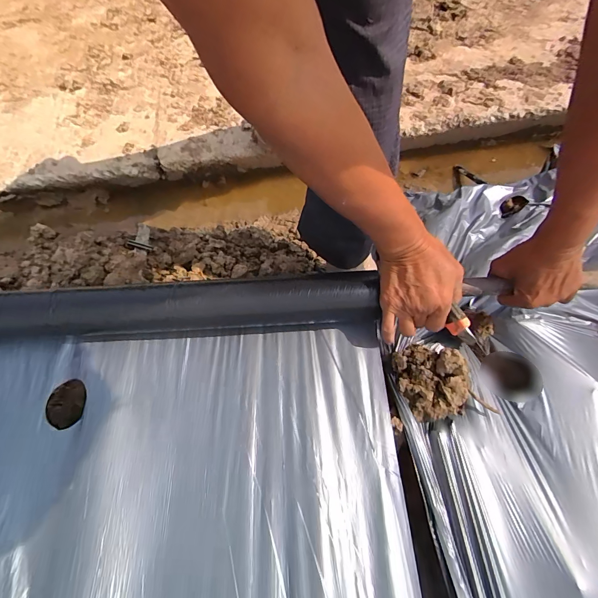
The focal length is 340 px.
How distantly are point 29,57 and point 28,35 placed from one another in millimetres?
163

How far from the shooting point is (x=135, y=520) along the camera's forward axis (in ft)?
1.194

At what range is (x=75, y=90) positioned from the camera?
3.323ft

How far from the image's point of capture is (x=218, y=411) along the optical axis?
1.370 feet

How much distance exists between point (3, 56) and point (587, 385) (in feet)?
5.818

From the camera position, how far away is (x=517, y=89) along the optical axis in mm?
890

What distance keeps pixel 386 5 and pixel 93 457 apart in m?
0.560

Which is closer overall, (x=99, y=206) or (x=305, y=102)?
(x=305, y=102)

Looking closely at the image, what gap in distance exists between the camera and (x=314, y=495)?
1.189 feet

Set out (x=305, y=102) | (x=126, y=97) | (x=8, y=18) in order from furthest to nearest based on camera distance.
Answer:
(x=8, y=18) → (x=126, y=97) → (x=305, y=102)

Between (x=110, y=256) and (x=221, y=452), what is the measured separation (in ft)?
1.634

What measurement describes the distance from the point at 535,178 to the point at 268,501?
80.1 centimetres

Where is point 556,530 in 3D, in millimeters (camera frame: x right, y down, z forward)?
(303, 272, 399)

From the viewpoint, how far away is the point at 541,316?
0.495m

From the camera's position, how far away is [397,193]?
0.319 metres

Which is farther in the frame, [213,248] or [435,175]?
[435,175]

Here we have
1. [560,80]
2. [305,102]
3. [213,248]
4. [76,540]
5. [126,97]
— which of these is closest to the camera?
[305,102]

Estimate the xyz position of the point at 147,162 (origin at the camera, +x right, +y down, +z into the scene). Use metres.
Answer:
(-0.398, -0.357, 0.890)

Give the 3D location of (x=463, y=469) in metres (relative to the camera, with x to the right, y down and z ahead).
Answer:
(0.209, 0.216, 0.431)

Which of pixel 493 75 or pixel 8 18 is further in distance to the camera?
pixel 8 18

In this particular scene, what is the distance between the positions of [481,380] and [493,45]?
1012 millimetres

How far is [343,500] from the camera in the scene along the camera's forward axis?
1.186 ft

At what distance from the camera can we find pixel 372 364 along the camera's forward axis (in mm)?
431
